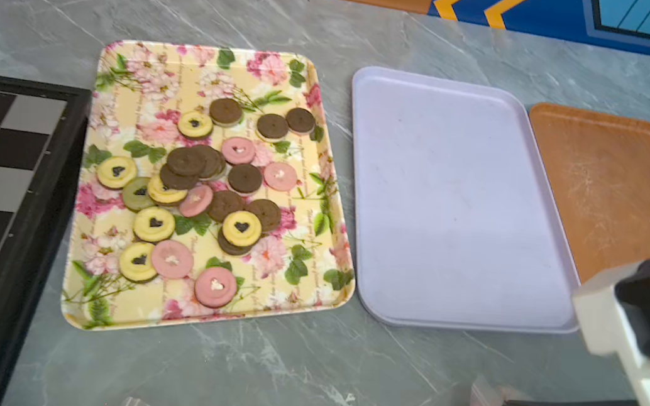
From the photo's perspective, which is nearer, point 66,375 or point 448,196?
point 66,375

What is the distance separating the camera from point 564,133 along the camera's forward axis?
1.703ft

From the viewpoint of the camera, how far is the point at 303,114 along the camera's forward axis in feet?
1.496

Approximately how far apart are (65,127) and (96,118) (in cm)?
4.6

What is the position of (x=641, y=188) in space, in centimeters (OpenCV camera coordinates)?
(38.5, -1.7, 48.2)

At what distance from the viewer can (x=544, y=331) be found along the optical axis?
348 mm

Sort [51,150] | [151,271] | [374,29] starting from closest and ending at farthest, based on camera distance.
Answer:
1. [151,271]
2. [51,150]
3. [374,29]

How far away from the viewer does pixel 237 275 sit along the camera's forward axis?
0.349 m

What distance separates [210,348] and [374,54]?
1.294 feet

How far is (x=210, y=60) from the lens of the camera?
490 millimetres

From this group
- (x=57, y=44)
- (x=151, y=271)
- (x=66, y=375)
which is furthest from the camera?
(x=57, y=44)

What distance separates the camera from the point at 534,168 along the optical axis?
1.549 ft

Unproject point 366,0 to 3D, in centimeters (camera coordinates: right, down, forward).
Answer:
(6.5, -27.2, 64.9)

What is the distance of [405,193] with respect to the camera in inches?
16.82

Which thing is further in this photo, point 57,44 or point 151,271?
point 57,44

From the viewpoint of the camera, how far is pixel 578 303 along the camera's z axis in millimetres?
163

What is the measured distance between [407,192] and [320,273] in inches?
5.04

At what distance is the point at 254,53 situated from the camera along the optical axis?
495 mm

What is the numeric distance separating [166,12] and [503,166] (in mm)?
422

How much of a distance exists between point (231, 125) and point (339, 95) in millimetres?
133

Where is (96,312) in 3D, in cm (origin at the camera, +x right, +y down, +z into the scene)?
(-16.4, 7.6, 31.9)

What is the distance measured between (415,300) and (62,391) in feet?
0.870

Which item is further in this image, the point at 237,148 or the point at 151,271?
the point at 237,148
